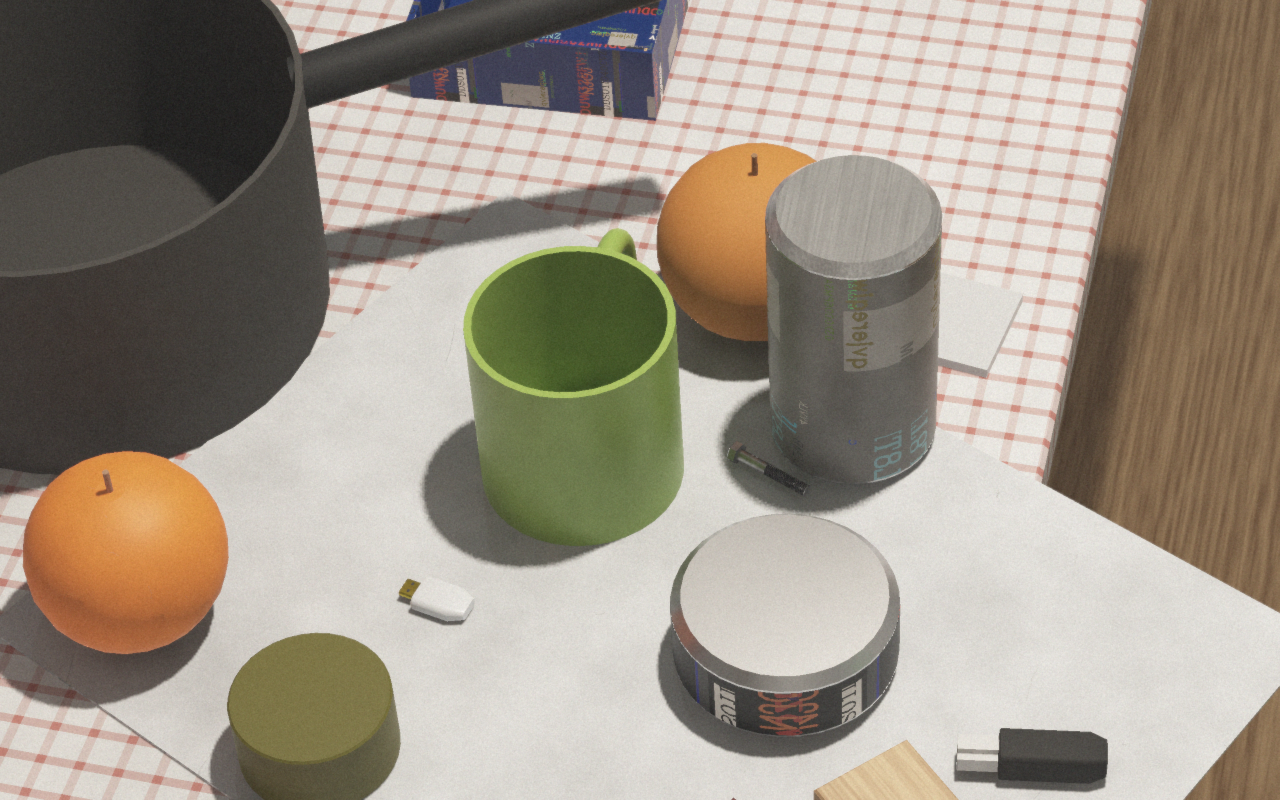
Q1. Next: the can at (x=785, y=625) or the point at (x=1131, y=186), which is closer to the camera?
A1. can at (x=785, y=625)

Q2. Compute the depth of the plug at (x=1036, y=755) in camera coordinates. Report lengths in centimeters. Roughly is fine. Just the number.
A2. 114

Q3. Looking at this photo, what's the depth of the mug at (x=586, y=437)? Report lengths in centimeters. Roughly is fine. Just the number.
A3. 119

Q4. Checking: how far is the point at (x=288, y=403) from my camera right now? Report lengths in centimeters. Roughly is fine. Just the number.
A4. 130

Q5. Can you estimate how far the point at (x=397, y=61) is from the plug at (x=1036, y=755)? Report lengths in centimeters. Roughly is fine. Just the number.
A5. 37

Q6. Tell which is farther away: the point at (x=1232, y=329) or the point at (x=397, y=61).
A6. point at (x=1232, y=329)

